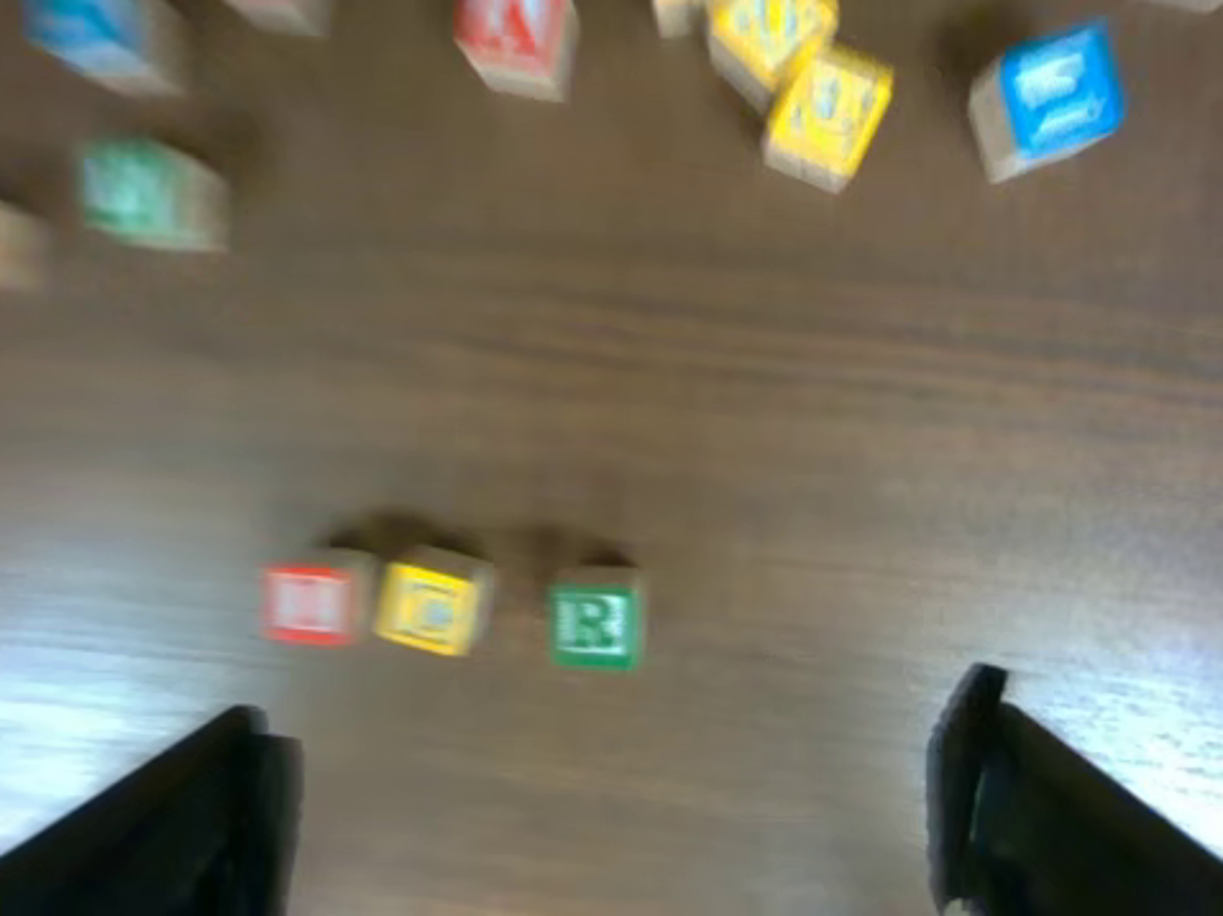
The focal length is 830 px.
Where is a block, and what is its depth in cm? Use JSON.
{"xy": [1045, 101], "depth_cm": 25.9}
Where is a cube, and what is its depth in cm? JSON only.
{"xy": [505, 47], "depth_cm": 28.2}
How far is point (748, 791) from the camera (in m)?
0.330
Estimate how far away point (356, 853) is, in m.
0.358
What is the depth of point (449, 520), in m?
0.335
